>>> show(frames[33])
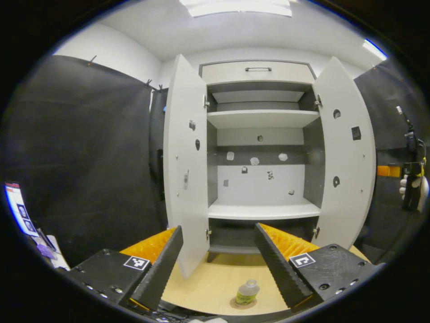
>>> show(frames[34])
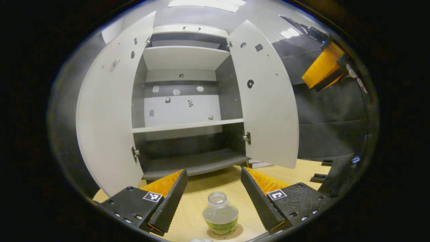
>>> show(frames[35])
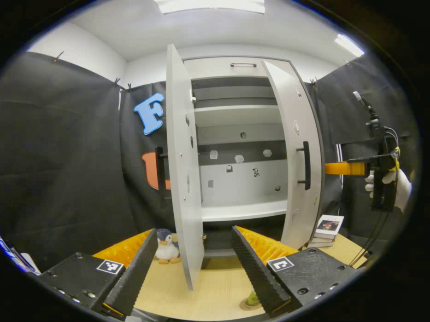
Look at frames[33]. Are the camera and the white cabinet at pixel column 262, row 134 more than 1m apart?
Nope.
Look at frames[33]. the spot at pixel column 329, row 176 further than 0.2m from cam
Yep.
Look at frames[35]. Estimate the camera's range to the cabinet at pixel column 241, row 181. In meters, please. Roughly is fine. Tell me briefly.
0.74m or so.
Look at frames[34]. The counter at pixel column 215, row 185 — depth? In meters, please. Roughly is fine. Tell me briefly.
Roughly 0.43m from the viewpoint.
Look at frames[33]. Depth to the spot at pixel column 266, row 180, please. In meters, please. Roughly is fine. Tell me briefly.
0.70m, roughly.
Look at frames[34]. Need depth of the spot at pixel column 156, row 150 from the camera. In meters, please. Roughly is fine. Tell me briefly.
Roughly 0.52m.
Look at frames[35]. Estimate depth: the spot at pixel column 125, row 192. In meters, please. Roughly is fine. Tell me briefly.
Around 0.92m.
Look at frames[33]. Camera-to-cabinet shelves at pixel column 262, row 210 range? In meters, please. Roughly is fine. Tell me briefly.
0.54m or so.
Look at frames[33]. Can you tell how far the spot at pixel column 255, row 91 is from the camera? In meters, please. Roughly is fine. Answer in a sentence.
That's 0.57m.
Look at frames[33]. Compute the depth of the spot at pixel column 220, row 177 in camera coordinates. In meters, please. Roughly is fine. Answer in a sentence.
The depth is 0.76m.
